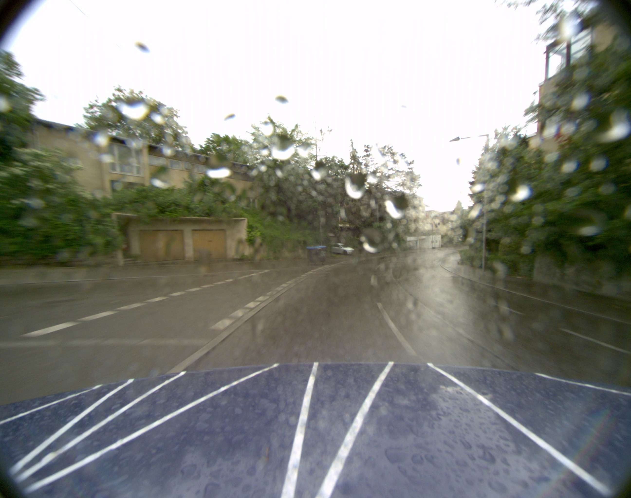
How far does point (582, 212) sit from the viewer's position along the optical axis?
20.6ft

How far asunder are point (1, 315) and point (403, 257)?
80.6 feet

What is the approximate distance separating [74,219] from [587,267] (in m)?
20.0

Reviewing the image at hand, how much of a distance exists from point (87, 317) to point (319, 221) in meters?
18.1

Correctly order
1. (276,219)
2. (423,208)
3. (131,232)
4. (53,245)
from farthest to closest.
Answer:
(423,208), (276,219), (131,232), (53,245)

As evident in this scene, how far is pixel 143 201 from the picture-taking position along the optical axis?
1310 cm

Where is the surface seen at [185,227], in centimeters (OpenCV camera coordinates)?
(-906, -165, 1529)

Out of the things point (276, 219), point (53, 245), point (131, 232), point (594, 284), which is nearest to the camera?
point (594, 284)

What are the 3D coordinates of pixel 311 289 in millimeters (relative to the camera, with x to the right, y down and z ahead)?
(-184, 1472, 8609)

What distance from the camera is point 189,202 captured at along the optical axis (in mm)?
14919

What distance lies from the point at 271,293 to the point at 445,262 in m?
15.5

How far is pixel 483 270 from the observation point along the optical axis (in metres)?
12.5

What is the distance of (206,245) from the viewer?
53.9 ft

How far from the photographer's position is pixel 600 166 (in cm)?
680

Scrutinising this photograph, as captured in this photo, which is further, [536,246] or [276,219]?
[276,219]

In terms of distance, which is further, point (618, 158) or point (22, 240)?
point (22, 240)

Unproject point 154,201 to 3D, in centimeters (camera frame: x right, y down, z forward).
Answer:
(-1007, -307, 1373)

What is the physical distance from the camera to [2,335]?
145 inches

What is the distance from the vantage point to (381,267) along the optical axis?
14920 mm

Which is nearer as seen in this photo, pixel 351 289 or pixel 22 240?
pixel 351 289

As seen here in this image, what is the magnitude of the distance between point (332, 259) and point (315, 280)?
31.9 ft

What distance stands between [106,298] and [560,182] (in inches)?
541

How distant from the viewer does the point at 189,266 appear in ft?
46.0
